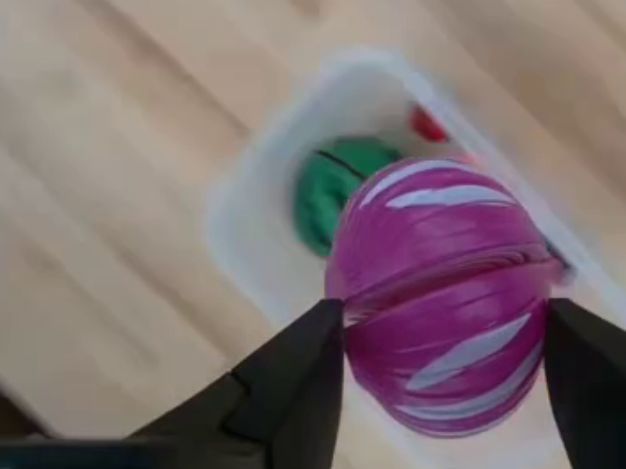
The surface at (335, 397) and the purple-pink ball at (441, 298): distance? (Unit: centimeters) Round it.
Roughly 2 centimeters
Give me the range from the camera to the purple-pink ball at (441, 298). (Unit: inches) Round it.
Roughly 4 inches
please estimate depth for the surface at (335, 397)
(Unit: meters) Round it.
Roughly 0.09 meters
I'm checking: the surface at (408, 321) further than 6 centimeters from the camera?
Yes
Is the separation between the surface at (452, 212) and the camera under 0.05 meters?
No
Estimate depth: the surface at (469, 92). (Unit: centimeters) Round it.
Roughly 27 centimeters
